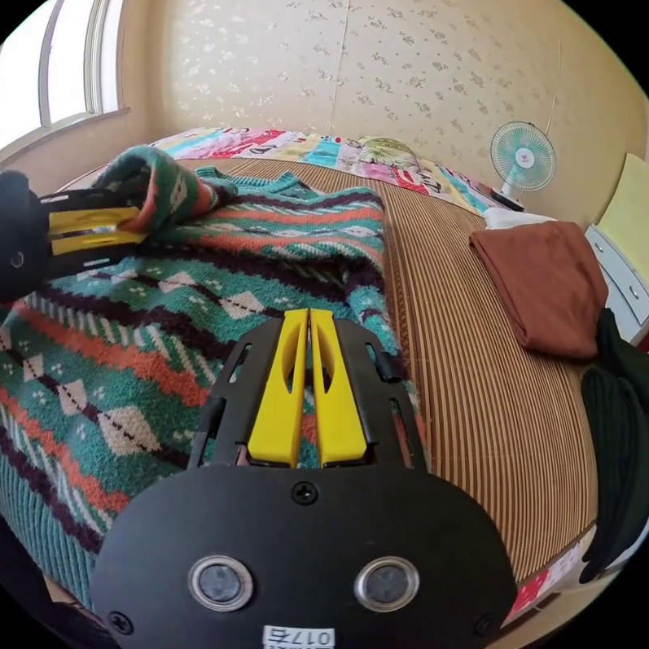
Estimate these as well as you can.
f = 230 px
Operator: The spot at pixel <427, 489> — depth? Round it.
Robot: Roughly 5 cm
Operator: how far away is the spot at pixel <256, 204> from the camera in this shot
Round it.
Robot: Roughly 31 cm
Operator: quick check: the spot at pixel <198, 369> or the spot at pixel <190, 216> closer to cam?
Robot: The spot at pixel <198, 369>
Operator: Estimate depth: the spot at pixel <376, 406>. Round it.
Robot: Roughly 7 cm
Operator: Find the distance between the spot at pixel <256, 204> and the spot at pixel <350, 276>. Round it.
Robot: Roughly 19 cm
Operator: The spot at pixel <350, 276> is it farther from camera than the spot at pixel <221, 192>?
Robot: No
